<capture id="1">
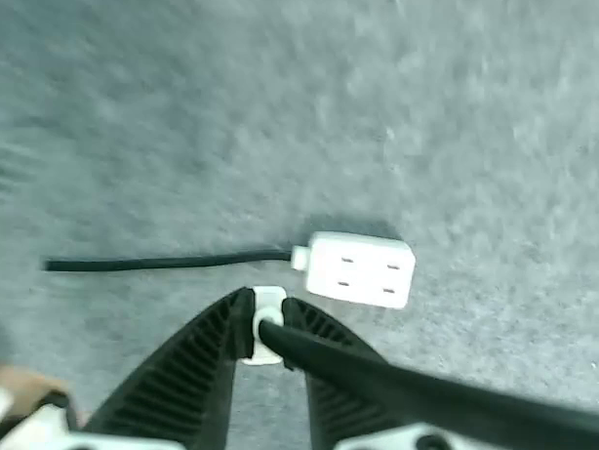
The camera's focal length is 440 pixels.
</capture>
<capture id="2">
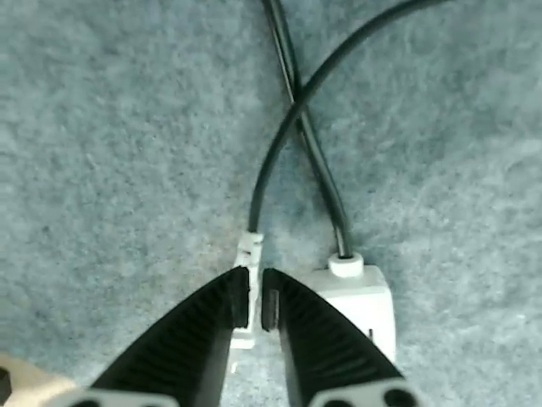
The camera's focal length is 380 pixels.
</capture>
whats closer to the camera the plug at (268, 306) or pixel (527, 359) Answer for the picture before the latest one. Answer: The plug at (268, 306).
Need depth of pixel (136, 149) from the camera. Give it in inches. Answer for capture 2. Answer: 4.9 inches.
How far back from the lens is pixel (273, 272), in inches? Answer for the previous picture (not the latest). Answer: 9.1 inches.
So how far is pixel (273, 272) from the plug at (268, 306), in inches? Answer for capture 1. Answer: 4.2 inches.
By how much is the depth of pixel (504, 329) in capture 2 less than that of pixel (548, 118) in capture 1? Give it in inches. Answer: 1.9 inches.
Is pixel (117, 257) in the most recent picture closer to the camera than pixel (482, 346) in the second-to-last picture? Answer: Yes.
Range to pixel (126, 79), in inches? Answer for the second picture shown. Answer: 4.6 inches.
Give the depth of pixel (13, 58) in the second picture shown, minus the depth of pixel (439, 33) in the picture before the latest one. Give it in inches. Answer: -3.8 inches.
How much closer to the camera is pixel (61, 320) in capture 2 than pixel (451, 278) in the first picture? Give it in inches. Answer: 3.1 inches.
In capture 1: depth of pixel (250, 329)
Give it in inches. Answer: 4.6 inches.
